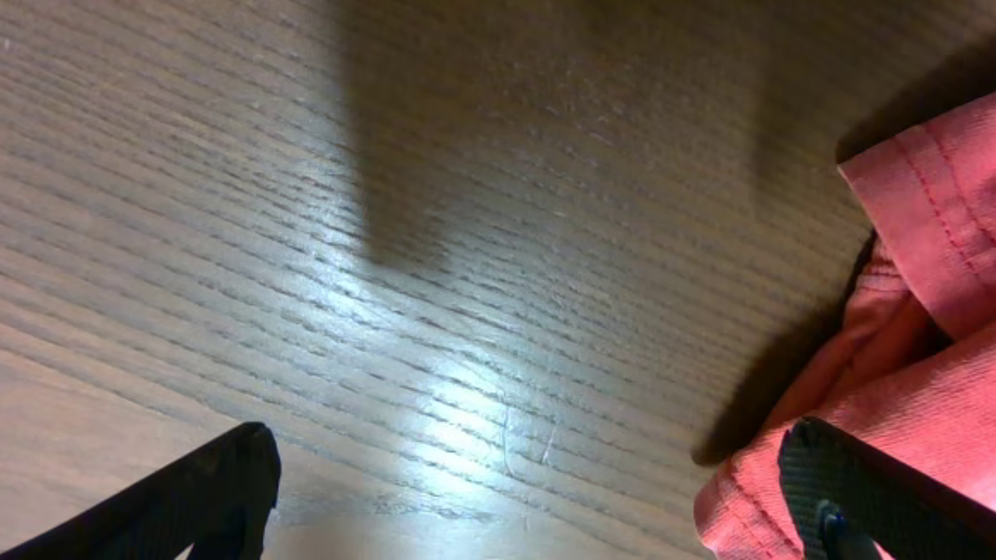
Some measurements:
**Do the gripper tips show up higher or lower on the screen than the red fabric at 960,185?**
lower

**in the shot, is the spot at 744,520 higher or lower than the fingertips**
lower

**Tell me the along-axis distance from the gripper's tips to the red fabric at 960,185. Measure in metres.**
0.041

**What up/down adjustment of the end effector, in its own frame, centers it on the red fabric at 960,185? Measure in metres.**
up 0.034

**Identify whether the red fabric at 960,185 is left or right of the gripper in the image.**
right

